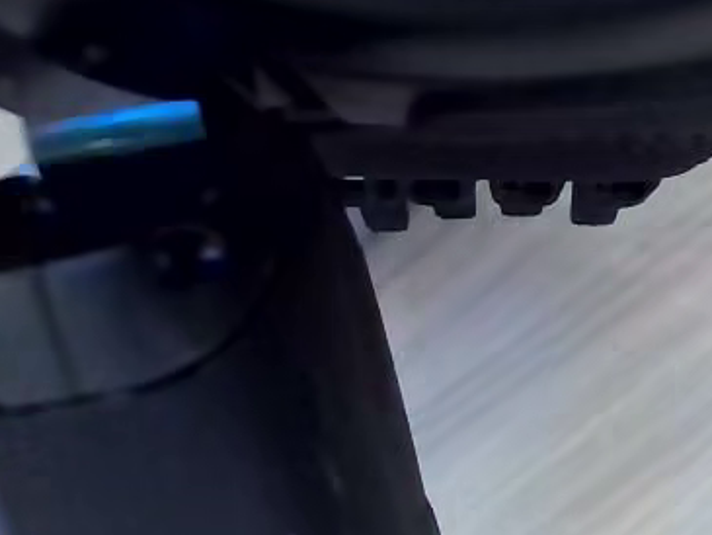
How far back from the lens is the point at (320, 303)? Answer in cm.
That's 5.4 cm.
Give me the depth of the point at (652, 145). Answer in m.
0.065 m.
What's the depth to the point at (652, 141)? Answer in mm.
Around 64 mm.
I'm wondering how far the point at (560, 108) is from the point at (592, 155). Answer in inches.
Somewhere around 0.6 in.
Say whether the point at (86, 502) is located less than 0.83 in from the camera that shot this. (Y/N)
N
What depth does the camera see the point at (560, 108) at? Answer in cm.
Depth: 5.7 cm.
